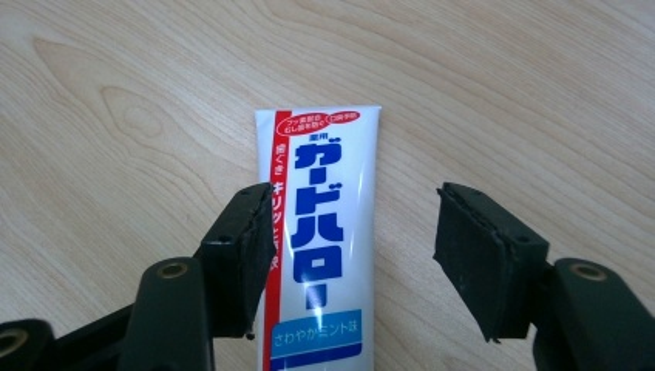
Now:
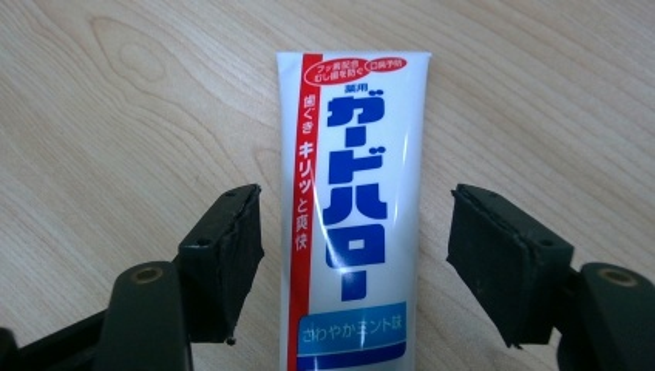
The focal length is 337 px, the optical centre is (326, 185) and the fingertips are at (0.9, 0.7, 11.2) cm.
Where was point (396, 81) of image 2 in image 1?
[351, 130]
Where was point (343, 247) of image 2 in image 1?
[307, 265]
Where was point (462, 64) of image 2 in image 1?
[409, 113]
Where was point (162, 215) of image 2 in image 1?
[158, 250]
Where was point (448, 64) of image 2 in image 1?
[398, 114]
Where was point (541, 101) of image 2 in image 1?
[475, 141]
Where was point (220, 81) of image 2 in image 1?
[208, 134]
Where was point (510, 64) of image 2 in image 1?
[448, 112]
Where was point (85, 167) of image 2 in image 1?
[92, 211]
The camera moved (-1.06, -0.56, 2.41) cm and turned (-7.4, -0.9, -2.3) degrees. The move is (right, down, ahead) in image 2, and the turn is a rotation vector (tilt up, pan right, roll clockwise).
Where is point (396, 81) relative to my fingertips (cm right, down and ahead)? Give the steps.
In image 1: (351, 130)
Lens distortion: small
Without the rotation = (351, 130) rotated by (7.4, 0.9, 2.3) degrees = (360, 85)
Parallax in x = 360 − 396 = -36 px
Pixels from centre = 360 − 326 = 34 px
Depth = (focal length × move right − pixels from centre × move ahead) ÷ parallax = (337 × (-1.06) − 34 × 2.41) ÷ (-36) = (-357.22 − 81.94) ÷ (-36) = -439.16 ÷ (-36) = 12.2 cm
Right of the camera = (x − centre x) × depth ÷ focal length = (396 − 326) × 12.2 ÷ 337 = 2.5 cm
Down from the camera = (y − centre y) × depth ÷ focal length = (81 − 185) × 12.2 ÷ 337 = -3.8 cm
From the fingertips = (right, down, depth) − fingertips = (2.5, -3.8, 12.2) − (0.9, 0.7, 11.2) = (1.6, -4.5, 1.0) cm
Is that point where the fingertips would close? no
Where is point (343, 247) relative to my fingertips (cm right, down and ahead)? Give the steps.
In image 1: (307, 265)
Lens distortion: small
Without the rotation = (307, 265) rotated by (7.4, 0.9, 2.3) degrees = (310, 219)
Parallax in x = 310 − 343 = -33 px
Pixels from centre = 310 − 326 = -16 px
Depth = (focal length × move right − pixels from centre × move ahead) ÷ parallax = (337 × (-1.06) − (-16) × 2.41) ÷ (-33) = (-357.22 − (-38.56)) ÷ (-33) = -318.66 ÷ (-33) = 9.7 cm
Right of the camera = (x − centre x) × depth ÷ focal length = (343 − 326) × 9.7 ÷ 337 = 0.5 cm
Down from the camera = (y − centre y) × depth ÷ focal length = (247 − 185) × 9.7 ÷ 337 = 1.8 cm
From the fingertips = (right, down, depth) − fingertips = (0.5, 1.8, 9.7) − (0.9, 0.7, 11.2) = (-0.4, 1.1, -1.5) cm
Is that point where the fingertips would close? yes
